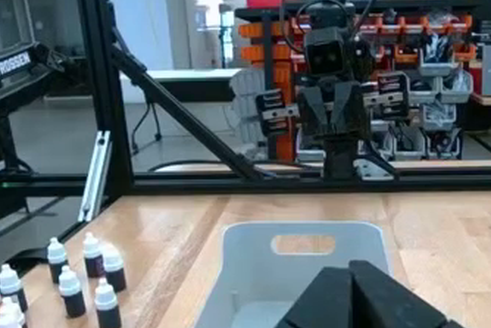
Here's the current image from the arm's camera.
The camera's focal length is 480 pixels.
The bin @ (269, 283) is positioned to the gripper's left.
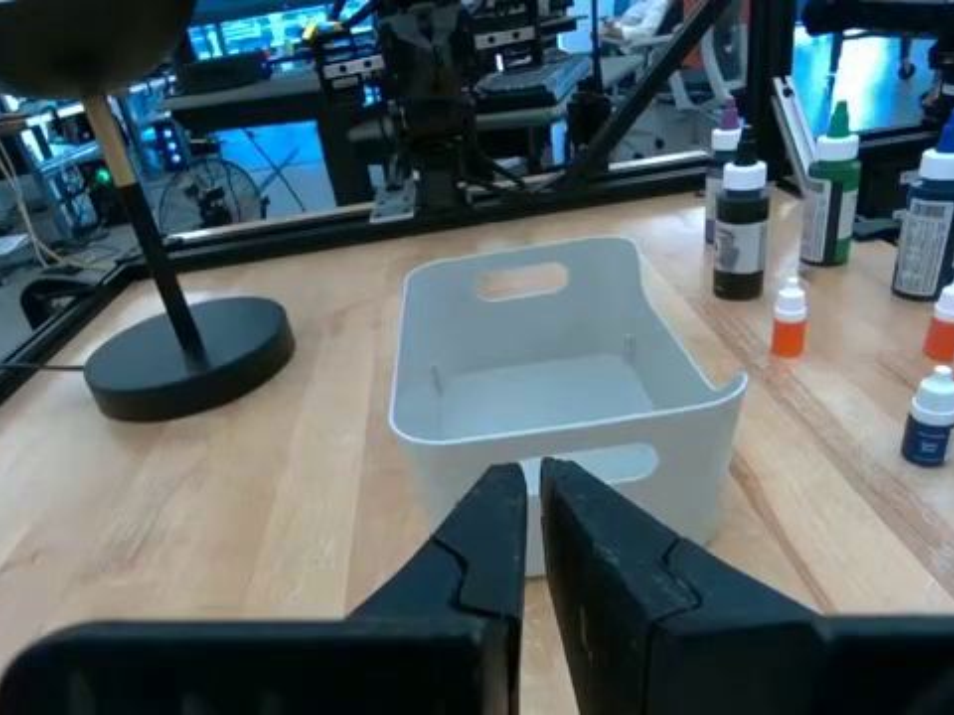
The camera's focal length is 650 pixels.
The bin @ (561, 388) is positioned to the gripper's right.
